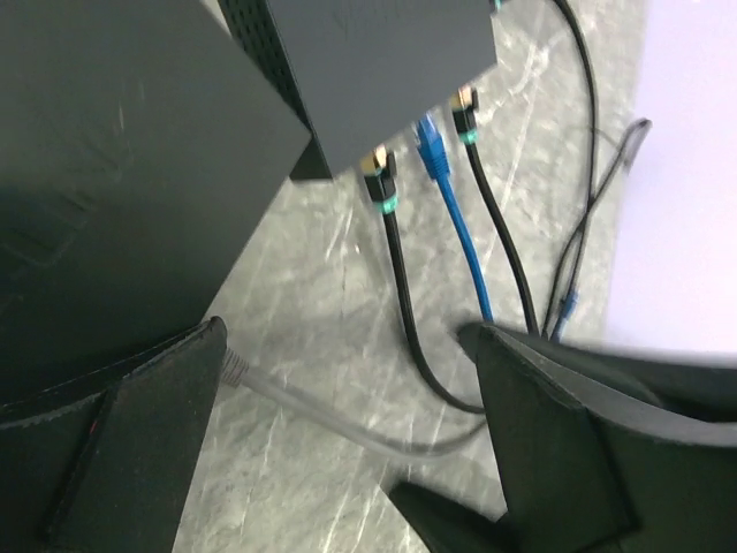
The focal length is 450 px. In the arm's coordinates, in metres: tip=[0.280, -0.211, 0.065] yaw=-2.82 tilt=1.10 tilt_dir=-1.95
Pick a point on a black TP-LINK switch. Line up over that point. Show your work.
Black TP-LINK switch: pixel (359, 68)
Where the gripper would land: (245, 310)
Gap right in the image ~ 0.037 m
Gap up in the image ~ 0.097 m
Image right, in the arm's axes = (cos(yaw), sin(yaw)) = (cos(-2.82), sin(-2.82)) = (-0.949, -0.316)
Image up, in the arm's axes = (-sin(yaw), cos(yaw)) = (0.316, -0.949)
Move = gap right * image right + gap up * image up = 0.037 * (-0.949, -0.316) + 0.097 * (0.316, -0.949) = (-0.004, -0.104) m
New position = tip + move = (0.280, -0.211) + (-0.004, -0.104) = (0.276, -0.315) m
Distance to move = sqrt((-0.004)**2 + (-0.104)**2) = 0.104 m
Lined up before moving (within 0.02 m)? 0.104 >= 0.02, so no
